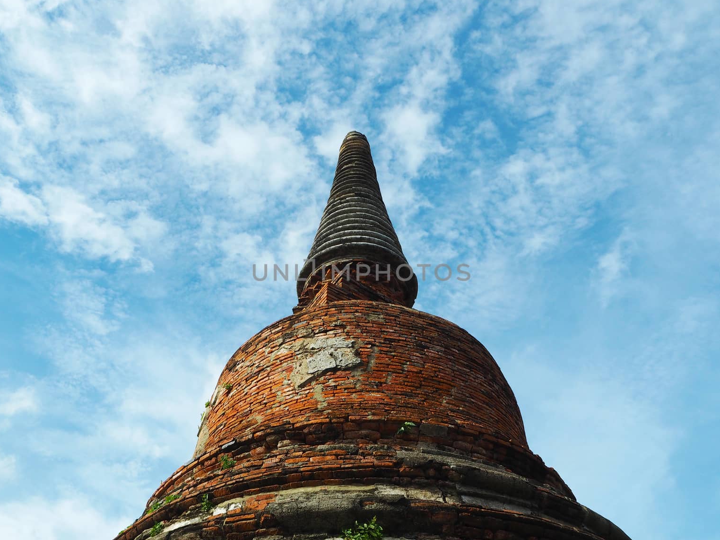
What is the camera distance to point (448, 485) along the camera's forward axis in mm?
4683

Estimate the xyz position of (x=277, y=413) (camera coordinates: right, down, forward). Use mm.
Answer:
(-673, 1177, 5656)

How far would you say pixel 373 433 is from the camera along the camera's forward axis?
505 centimetres

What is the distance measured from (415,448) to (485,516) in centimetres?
78

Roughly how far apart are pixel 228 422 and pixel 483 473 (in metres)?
2.38

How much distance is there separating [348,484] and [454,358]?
217cm

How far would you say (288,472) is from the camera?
4632 millimetres

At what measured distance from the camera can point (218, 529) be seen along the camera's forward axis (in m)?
4.34

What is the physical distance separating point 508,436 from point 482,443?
2.30ft

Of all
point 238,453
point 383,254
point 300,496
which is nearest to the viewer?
point 300,496

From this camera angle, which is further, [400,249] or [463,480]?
[400,249]

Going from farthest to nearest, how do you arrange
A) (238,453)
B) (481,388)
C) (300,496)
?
(481,388) > (238,453) > (300,496)

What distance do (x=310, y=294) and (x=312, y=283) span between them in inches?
13.1

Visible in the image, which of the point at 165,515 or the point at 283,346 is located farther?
the point at 283,346

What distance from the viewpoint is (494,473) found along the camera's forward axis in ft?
15.9

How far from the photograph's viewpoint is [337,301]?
7.13 meters

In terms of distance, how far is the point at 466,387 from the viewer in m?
6.16

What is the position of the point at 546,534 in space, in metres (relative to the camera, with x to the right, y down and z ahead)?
(1.20, 1.70, 4.46)

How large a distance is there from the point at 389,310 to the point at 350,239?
2960mm

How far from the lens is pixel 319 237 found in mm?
9867

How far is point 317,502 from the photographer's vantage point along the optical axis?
4.29 meters

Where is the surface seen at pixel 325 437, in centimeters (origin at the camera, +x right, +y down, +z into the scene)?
(-25, 122, 503)

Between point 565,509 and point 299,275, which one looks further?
point 299,275
